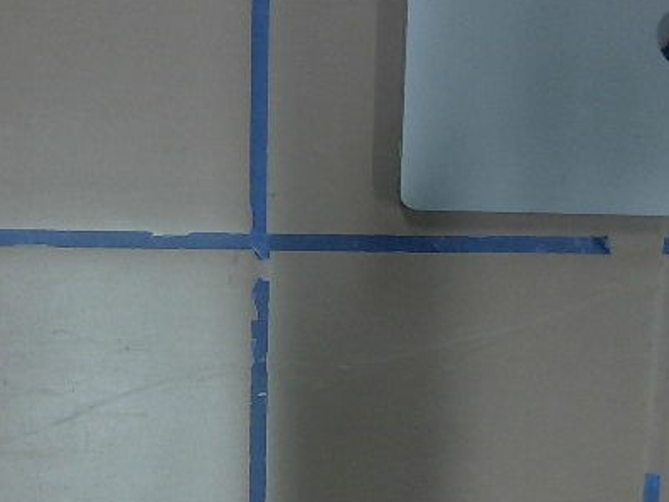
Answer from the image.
What depth would a depth sensor at the camera report for the spot at pixel 393,162?
A) 21.5 centimeters
B) 98.7 centimeters
C) 211.8 centimeters
D) 46.0 centimeters
D)
Estimate, in the real 3D scene, the distance from the spot at pixel 248,445 to the spot at pixel 393,162.
A) 7.7 centimeters
B) 12.1 centimeters
C) 29.7 centimeters
D) 18.9 centimeters
D)
What's the camera depth reading for the spot at pixel 556,406?
A) 48.2 centimeters
B) 5.3 centimeters
C) 23.1 centimeters
D) 11.0 centimeters
A)
